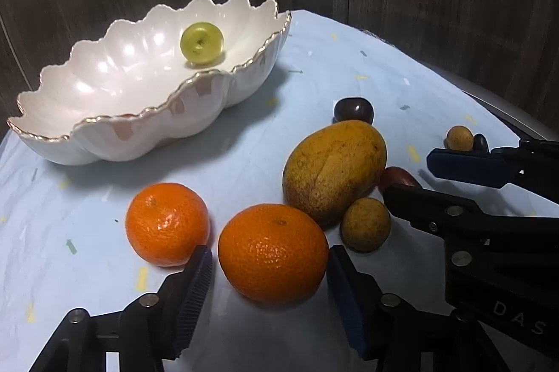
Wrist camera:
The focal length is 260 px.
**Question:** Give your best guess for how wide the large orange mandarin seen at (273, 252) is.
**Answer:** Roughly 44 millimeters.

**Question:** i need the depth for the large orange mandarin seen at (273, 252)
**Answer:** Roughly 90 millimeters.

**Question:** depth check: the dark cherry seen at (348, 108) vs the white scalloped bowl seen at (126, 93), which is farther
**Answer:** The white scalloped bowl.

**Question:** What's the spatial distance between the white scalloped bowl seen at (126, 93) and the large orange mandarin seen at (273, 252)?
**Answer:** Roughly 254 millimeters.

